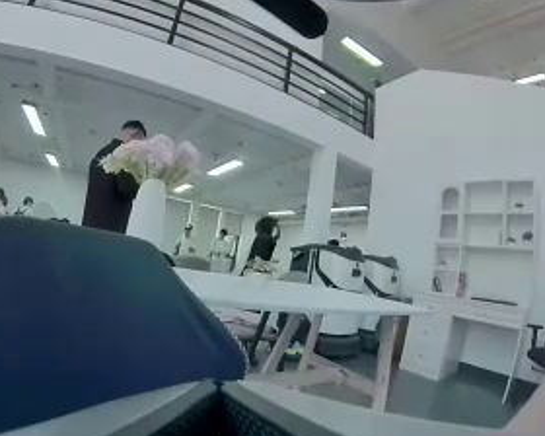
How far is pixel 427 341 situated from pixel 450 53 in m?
6.494

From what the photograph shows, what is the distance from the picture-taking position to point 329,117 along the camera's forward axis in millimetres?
3726

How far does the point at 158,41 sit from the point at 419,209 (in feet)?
10.842

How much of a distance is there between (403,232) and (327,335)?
1670 mm

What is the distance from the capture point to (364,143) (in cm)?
409.5

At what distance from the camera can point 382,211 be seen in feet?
12.463

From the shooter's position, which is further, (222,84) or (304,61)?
(304,61)

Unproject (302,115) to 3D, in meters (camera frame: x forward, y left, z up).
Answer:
(3.466, -0.378, 1.214)

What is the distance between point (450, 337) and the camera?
2.342m

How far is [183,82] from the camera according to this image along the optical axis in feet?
8.648

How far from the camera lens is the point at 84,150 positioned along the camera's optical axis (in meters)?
4.727

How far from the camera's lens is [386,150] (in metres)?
3.945

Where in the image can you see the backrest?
(51, 329)

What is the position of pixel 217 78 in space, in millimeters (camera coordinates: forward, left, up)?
(2840, 526, 1441)

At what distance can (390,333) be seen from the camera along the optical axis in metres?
0.956

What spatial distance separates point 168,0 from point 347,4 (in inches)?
118.68

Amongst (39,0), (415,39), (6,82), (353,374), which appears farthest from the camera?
(415,39)

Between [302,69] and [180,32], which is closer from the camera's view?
[180,32]
